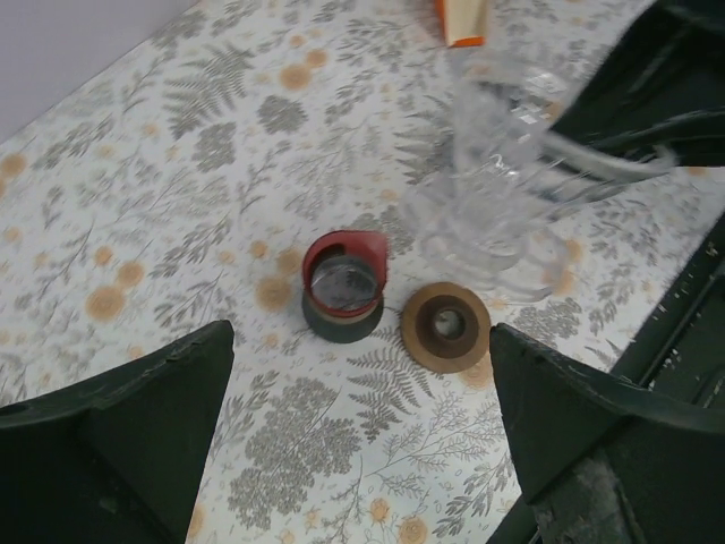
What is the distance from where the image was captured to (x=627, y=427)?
7.1 centimetres

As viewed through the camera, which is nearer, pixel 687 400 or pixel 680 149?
pixel 680 149

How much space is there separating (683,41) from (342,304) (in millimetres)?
362

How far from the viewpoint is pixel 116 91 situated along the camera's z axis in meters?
0.550

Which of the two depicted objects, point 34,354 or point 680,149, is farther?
point 34,354

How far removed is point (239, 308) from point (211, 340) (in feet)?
1.209

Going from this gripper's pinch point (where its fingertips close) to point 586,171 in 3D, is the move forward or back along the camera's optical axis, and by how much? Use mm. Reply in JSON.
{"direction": "forward", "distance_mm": 57}

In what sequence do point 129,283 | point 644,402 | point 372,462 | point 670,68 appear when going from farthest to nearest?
point 129,283
point 372,462
point 670,68
point 644,402

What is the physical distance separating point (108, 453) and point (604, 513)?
89 mm

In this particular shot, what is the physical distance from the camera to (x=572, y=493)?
3.53 inches

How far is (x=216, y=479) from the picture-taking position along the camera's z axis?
43.7 cm

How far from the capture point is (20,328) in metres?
0.465

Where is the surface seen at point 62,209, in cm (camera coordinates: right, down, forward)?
(-34.7, -7.7, 50.4)

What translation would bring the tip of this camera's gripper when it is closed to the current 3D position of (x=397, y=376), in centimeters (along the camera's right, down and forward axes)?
(3.7, 8.9, 32.5)

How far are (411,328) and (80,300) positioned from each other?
0.361m

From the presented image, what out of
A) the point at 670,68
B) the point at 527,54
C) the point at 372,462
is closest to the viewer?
the point at 670,68

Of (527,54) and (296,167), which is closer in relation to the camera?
(296,167)

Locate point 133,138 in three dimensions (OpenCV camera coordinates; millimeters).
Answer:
(-281, -167, 533)

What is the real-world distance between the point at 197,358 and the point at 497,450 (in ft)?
1.378

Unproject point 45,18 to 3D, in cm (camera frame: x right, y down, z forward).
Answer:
(-34.1, -27.6, 47.0)

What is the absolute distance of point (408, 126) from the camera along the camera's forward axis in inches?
22.09

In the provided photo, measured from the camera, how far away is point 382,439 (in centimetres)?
45.6

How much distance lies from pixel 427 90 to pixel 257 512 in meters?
0.533

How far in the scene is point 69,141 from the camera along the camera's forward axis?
1.730ft

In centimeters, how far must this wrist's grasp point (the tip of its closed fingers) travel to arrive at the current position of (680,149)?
17.0

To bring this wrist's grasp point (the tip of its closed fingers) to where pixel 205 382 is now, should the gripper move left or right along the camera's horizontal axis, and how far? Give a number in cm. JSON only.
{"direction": "left", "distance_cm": 4.3}

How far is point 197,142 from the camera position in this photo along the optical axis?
1.763 feet
